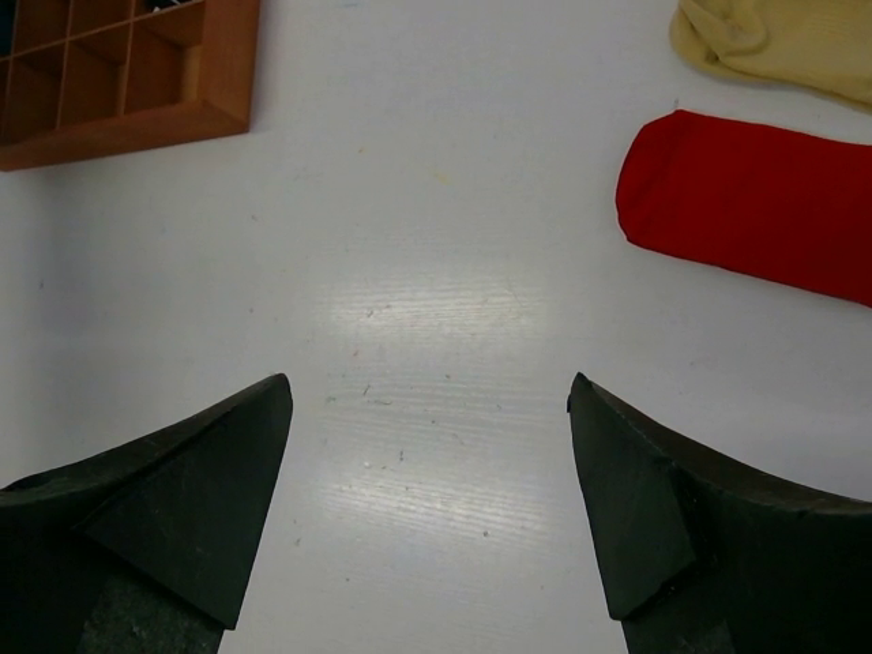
Going by the picture, should the red sock at [770, 203] be shifted right or left to make it more off-centre? Answer: Right
If a wipe transition reveals the image starting from the left edge, is the gripper revealed before or after the tan-yellow sock at [812, 44]? Answer: Before
